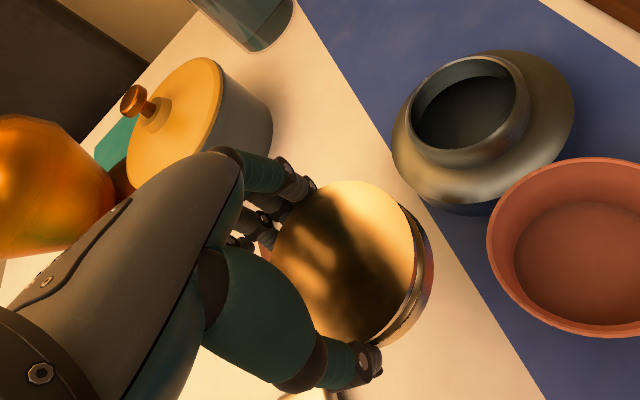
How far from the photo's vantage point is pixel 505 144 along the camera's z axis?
0.713 ft

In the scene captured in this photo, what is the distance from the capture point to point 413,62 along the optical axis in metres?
0.337

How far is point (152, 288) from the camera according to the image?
7.8 cm

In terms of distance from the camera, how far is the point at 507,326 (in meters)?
0.222

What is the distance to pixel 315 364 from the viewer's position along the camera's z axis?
116 mm

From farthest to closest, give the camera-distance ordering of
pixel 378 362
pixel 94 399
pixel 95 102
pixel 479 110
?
pixel 95 102
pixel 479 110
pixel 378 362
pixel 94 399

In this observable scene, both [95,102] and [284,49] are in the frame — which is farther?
[95,102]

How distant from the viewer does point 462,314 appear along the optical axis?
0.784ft

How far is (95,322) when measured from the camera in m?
0.069

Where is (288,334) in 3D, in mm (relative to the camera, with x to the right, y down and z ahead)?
(-9, 39, 105)

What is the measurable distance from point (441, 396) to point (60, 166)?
456 millimetres

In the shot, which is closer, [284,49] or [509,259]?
[509,259]

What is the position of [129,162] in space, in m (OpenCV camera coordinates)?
(-0.224, -0.044, 0.421)

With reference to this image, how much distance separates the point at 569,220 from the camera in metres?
0.219

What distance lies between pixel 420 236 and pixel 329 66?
29.2 cm

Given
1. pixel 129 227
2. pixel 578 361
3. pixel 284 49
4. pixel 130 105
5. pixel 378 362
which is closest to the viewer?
pixel 129 227

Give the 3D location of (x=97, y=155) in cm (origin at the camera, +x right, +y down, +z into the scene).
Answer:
(-45.8, -9.1, 73.6)

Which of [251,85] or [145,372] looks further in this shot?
[251,85]

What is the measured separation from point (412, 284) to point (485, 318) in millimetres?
110

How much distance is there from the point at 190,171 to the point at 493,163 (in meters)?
0.189

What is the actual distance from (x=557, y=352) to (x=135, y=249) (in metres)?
0.228

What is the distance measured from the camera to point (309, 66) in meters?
0.427
